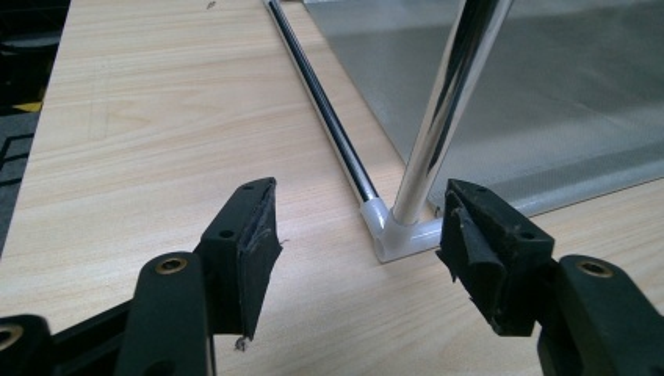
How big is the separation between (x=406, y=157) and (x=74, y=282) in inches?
6.43

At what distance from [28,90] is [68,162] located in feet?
4.223

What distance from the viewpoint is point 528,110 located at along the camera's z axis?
222 mm

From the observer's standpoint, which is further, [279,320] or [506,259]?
[279,320]

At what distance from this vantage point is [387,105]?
217 millimetres

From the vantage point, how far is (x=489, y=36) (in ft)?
0.258

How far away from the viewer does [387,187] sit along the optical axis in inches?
6.89

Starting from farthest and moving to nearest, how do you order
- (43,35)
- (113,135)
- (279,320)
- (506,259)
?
1. (43,35)
2. (113,135)
3. (279,320)
4. (506,259)

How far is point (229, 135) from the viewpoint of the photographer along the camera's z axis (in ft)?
0.632

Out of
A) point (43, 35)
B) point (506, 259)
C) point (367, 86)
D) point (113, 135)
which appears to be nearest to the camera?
point (506, 259)

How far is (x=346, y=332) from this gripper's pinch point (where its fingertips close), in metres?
0.051

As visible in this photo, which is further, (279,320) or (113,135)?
(113,135)

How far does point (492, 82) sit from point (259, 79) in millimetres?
164

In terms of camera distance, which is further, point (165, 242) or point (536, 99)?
point (536, 99)

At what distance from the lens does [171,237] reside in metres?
0.151

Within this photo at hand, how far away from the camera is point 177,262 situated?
69 mm

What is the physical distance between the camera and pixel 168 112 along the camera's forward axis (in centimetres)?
20.2

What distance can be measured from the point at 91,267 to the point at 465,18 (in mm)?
162

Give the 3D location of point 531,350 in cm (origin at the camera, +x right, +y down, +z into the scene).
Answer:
(7.6, 6.2, 12.9)

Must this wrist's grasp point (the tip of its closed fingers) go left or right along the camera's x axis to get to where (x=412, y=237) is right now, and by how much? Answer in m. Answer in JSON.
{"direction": "right", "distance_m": 0.024}

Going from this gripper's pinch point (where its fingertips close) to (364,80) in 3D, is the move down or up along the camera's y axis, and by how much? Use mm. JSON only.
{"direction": "up", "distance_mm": 81}

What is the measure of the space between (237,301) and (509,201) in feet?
0.493

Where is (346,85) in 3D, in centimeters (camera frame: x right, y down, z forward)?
(1.0, -6.9, 22.9)

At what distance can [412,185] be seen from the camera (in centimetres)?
11.3

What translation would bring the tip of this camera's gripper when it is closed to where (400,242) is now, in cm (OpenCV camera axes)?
(1.9, 1.5, 2.8)

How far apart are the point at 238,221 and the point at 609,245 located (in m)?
0.176

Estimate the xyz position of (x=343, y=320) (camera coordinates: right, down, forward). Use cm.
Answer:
(0.5, 5.2, 13.2)
